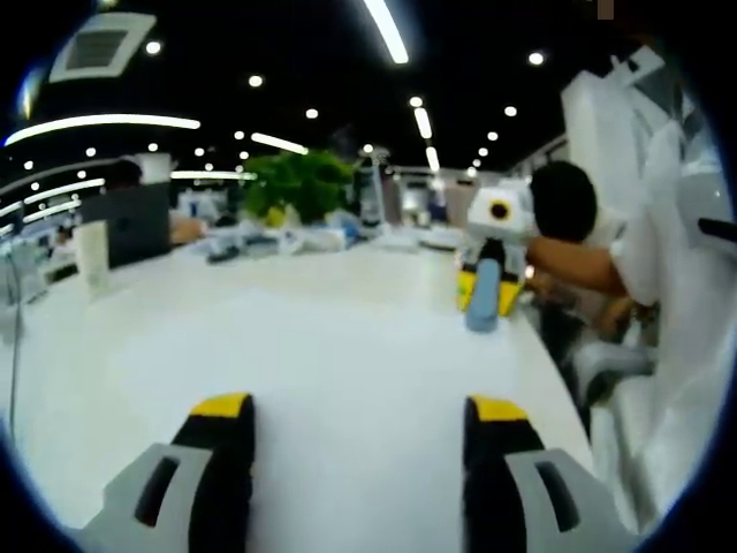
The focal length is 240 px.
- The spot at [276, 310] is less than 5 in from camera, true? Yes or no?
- No
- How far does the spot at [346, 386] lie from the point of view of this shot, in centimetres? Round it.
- ~14 cm
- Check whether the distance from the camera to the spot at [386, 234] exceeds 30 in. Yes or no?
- No
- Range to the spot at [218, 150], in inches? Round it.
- ~176 in
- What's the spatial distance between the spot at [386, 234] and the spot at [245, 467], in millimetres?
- ~563 mm
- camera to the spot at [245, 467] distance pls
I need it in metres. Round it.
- ~0.07 m
